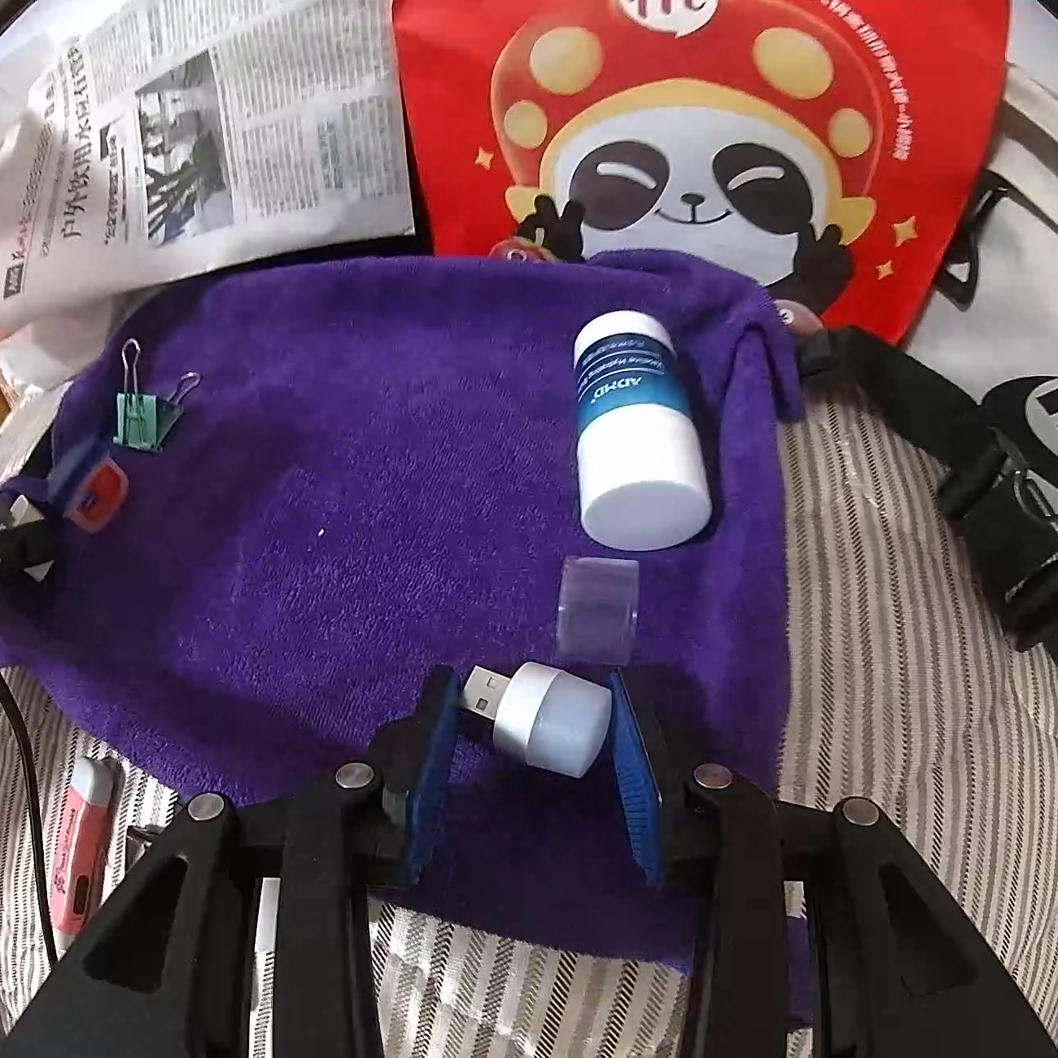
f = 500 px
Counting objects from the left edge of the photo, would the green binder clip be counted before the white-and-blue bottle @ [636, 433]? Format: JSON
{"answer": "yes"}
Relative to the green binder clip, is steering to the right a move toward or away from it? Format: JSON
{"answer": "away from"}
Were the red panda bag @ [700, 148] exchanged with an item placed at the very middle of the picture, in which direction, left or right, would the red panda bag @ [700, 148] be carried? Format: JSON
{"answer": "left"}
